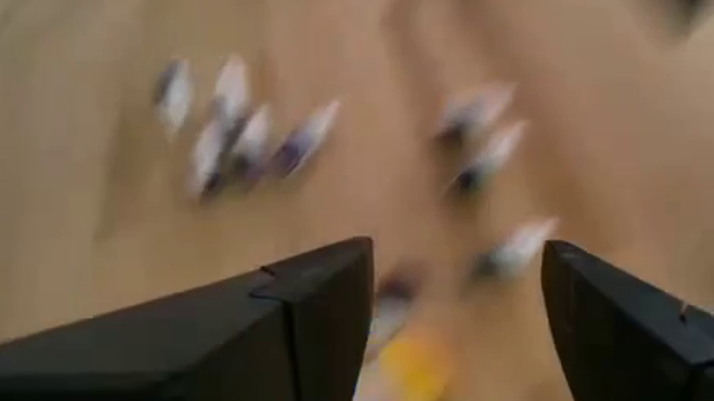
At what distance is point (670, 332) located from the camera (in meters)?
0.063

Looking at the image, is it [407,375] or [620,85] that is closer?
[407,375]

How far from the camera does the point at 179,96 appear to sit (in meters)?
0.376

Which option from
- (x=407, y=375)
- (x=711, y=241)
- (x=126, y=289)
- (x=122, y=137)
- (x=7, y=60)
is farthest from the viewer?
(x=7, y=60)

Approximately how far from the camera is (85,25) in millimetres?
427

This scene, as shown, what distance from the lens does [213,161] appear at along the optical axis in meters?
0.349

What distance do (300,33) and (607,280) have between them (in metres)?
0.350

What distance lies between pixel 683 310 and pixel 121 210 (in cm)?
34.1

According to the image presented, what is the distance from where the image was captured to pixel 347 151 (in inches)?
13.54

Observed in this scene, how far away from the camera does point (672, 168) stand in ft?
0.997

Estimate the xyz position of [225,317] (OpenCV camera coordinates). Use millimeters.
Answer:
(-15, 13, 64)

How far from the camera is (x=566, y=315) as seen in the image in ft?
0.297

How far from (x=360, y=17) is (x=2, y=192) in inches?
10.57

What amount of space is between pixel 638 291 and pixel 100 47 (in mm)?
432

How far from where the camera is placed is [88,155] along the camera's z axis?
0.372 m

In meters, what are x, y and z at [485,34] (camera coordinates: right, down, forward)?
(0.093, -0.120, 0.367)

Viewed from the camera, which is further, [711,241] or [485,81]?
[485,81]
